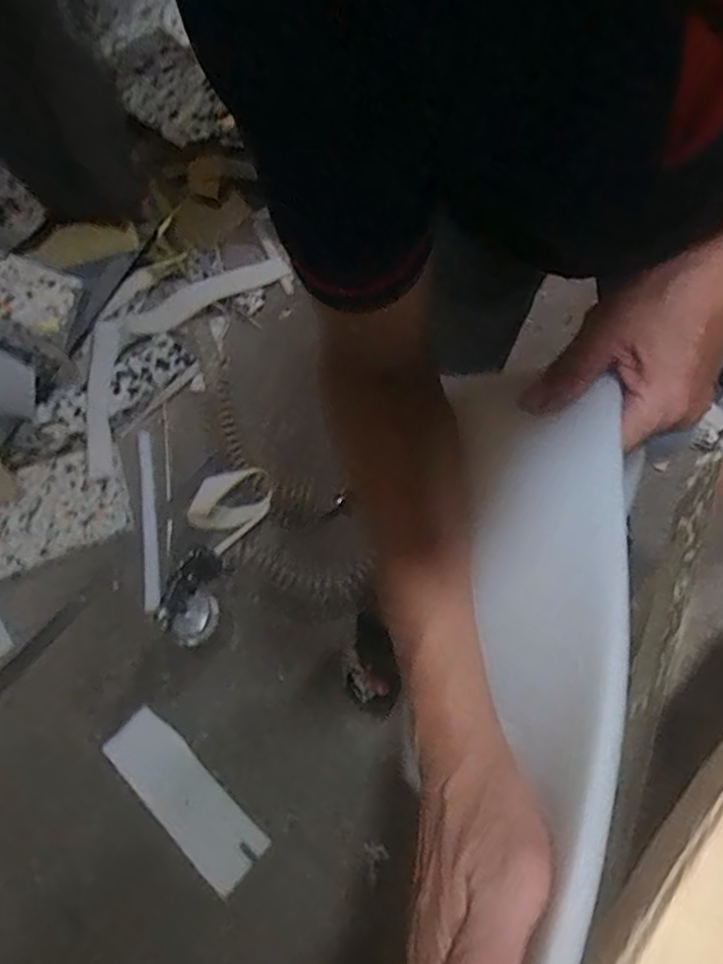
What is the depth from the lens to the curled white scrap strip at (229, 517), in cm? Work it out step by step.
Edge pixels: (194, 528), (261, 470)
Real span across the view ≈ 17.8 cm
Span in the image = sqrt((261 - 194)^2 + (528 - 470)^2) = 89 px
Focal length ≈ 610 px
Depth = focal length * real span / span in the image = 610 * 17.8 / 89 = 122.0 cm
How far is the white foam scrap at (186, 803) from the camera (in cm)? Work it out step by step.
Edge pixels: (121, 727), (247, 874)
Real span across the view ≈ 31.9 cm
Span in the image = sqrt((247 - 121)^2 + (874 - 727)^2) = 194 px
Depth = focal length * real span / span in the image = 610 * 31.9 / 194 = 100.3 cm
